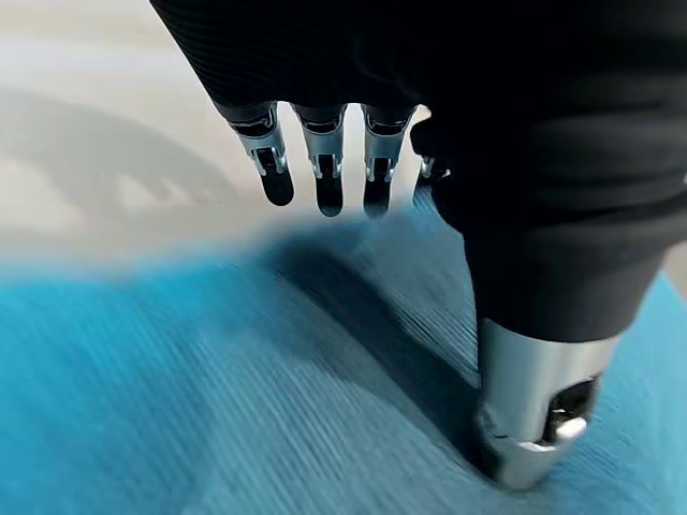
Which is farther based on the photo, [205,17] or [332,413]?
[332,413]

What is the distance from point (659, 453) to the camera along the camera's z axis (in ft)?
0.363

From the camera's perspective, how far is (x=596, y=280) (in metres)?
0.052

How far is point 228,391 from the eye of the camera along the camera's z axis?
0.117 m

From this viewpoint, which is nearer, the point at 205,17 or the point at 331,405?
the point at 205,17

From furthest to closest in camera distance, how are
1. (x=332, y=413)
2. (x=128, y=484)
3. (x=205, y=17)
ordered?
(x=332, y=413) → (x=128, y=484) → (x=205, y=17)

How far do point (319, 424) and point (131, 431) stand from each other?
56 mm

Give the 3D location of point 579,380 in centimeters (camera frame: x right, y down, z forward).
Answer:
(4.5, 2.1, 6.7)

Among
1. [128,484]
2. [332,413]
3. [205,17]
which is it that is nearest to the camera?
[205,17]

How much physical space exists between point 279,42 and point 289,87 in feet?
0.046

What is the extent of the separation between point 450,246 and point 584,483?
9.2cm

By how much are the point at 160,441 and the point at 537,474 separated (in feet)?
0.358

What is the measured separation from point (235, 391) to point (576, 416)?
0.329ft

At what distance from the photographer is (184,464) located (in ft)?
0.315

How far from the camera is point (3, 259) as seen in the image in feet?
0.518

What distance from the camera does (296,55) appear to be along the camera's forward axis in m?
0.068

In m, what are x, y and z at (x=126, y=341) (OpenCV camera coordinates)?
(-0.082, 0.024, 0.122)

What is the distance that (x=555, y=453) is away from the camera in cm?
8.4

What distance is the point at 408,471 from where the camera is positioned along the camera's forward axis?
3.91 inches

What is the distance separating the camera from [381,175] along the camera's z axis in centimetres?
14.4

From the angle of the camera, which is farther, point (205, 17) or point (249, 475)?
point (249, 475)

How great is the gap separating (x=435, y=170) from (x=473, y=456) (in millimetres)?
107

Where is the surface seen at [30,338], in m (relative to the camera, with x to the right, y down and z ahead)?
(-0.109, 0.021, 0.114)
